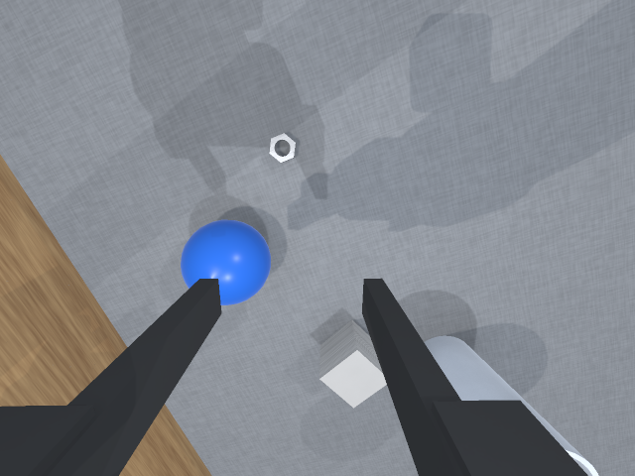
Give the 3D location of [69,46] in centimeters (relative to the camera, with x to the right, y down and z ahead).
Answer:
(-18.7, -14.5, 19.7)

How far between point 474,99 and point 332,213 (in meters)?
0.139

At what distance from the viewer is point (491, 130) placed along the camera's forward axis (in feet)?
0.674

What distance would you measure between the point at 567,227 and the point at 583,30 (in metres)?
0.147

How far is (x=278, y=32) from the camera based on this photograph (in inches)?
7.51

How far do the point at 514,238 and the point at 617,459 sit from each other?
0.311m

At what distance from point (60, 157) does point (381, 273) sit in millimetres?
295

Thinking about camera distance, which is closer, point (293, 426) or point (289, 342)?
point (289, 342)

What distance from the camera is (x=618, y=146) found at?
0.676ft

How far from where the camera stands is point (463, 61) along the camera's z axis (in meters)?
0.193

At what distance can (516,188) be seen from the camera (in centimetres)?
21.7

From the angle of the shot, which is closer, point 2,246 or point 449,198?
point 449,198

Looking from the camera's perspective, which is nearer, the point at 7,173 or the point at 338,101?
the point at 338,101

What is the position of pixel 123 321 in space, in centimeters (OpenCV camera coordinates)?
(-19.6, 8.5, 26.3)

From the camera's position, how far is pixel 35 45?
0.197m

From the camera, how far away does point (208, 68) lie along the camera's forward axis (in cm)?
19.8

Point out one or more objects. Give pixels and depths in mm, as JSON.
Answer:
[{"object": "block", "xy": [350, 365], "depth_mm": 218}, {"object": "nut", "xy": [275, 144], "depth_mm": 203}, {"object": "ball", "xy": [227, 259], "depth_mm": 174}]

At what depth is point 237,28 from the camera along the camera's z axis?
0.191 m
